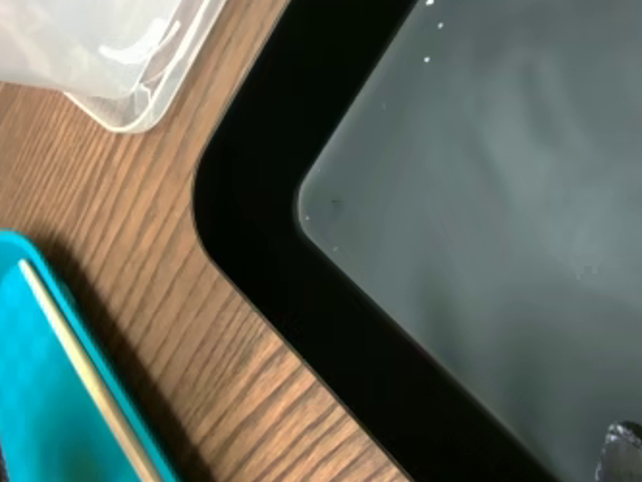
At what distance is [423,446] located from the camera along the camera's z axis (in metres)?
0.164

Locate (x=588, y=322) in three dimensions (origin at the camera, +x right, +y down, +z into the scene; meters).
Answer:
(0.070, 0.021, 0.168)

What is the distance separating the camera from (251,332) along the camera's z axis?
23.1 cm

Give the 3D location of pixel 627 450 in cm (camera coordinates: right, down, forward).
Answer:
(4.3, 2.9, 9.0)

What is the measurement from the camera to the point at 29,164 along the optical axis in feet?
1.021

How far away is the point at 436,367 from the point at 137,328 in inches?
5.30

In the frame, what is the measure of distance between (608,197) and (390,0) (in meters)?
0.085

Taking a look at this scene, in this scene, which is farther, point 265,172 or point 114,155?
point 114,155

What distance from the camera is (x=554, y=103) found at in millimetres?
173

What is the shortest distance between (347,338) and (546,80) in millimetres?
92

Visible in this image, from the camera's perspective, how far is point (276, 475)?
0.729ft

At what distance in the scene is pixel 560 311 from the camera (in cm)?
17.2

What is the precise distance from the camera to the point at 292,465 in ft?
0.718

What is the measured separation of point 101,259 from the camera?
0.911 ft

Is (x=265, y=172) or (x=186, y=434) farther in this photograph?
(x=186, y=434)

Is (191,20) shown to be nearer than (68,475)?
Yes

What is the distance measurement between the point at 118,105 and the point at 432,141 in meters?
0.140

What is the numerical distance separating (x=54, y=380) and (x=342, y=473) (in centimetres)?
15.5

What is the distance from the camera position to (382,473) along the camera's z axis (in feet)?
0.655

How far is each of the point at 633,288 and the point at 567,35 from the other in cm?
7.0

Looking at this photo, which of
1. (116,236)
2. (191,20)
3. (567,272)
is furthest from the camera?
(116,236)

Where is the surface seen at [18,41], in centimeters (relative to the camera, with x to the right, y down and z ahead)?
(-9.9, -6.6, 19.9)

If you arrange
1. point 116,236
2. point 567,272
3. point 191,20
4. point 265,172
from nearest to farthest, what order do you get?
point 567,272 → point 265,172 → point 191,20 → point 116,236
